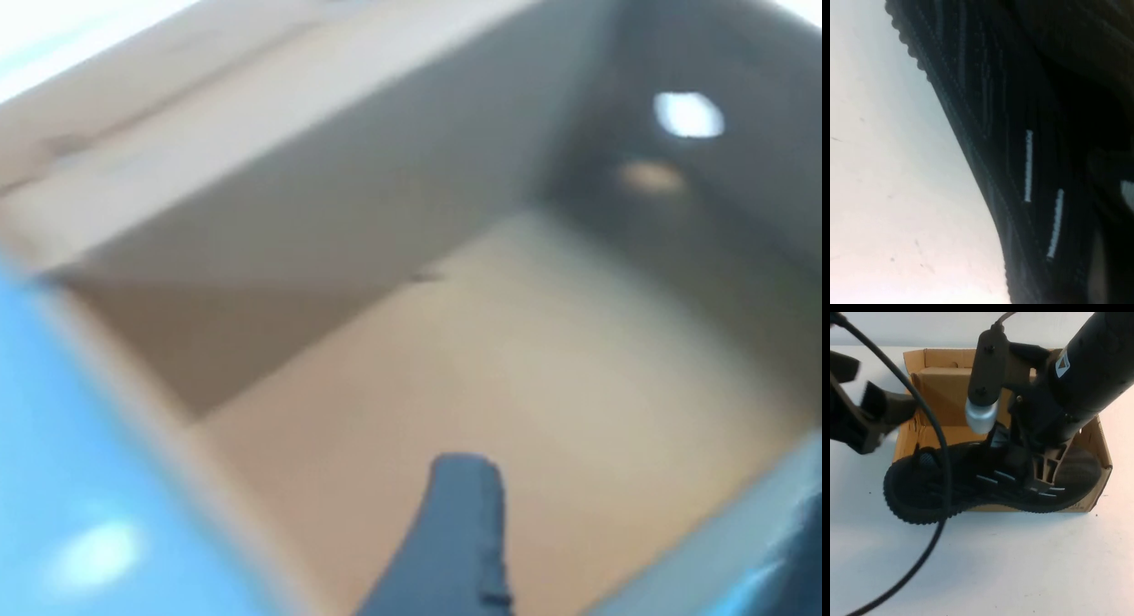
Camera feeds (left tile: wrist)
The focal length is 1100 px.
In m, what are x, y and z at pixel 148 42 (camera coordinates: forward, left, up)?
(0.598, 0.141, 0.142)

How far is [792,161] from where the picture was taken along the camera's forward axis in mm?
502

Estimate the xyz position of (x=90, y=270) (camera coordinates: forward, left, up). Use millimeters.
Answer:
(416, 120, 14)

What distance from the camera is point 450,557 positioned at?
91 millimetres

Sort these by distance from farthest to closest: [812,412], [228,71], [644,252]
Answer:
[228,71] > [644,252] > [812,412]

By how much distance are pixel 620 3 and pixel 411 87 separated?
12.1 centimetres

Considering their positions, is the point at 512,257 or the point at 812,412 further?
the point at 512,257

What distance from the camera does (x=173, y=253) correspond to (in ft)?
1.430

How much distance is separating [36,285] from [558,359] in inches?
9.14

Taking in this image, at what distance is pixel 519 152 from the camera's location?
53.5cm

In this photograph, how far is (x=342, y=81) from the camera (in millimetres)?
478

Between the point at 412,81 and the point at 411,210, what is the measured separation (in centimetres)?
7.0

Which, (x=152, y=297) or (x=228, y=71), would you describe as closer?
(x=152, y=297)

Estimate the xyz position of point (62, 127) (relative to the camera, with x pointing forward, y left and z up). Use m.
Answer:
(0.589, 0.184, 0.096)

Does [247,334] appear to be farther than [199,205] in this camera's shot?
Yes

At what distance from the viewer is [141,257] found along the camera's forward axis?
42.7 cm

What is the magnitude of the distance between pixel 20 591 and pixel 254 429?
0.117 meters

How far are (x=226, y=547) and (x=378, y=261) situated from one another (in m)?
0.160

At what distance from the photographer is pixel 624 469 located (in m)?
0.475

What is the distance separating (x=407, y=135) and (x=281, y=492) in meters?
0.164

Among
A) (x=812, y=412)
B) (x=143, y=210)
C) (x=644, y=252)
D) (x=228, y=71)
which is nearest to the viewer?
(x=143, y=210)

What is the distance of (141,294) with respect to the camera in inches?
17.21

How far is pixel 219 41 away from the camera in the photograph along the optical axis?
61.8cm
